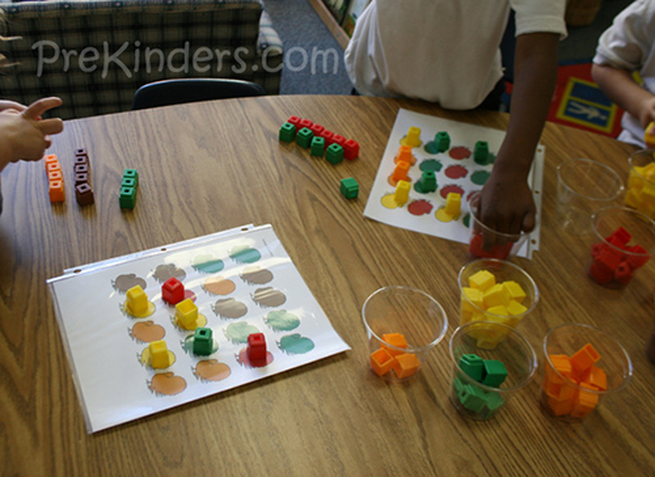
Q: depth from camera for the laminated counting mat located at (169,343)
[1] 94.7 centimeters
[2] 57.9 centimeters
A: [1] 94.7 centimeters
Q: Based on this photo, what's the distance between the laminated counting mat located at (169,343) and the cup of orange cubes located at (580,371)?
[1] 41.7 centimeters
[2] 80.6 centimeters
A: [1] 41.7 centimeters
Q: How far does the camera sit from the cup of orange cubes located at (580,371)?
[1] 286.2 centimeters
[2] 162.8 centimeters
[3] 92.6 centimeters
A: [3] 92.6 centimeters
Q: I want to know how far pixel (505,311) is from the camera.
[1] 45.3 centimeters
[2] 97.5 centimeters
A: [2] 97.5 centimeters
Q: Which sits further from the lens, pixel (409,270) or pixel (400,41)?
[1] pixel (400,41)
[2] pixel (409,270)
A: [1] pixel (400,41)
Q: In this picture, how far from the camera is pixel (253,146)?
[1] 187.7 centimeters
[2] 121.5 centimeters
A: [2] 121.5 centimeters
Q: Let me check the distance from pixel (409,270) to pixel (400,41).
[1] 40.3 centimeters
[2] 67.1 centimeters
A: [1] 40.3 centimeters
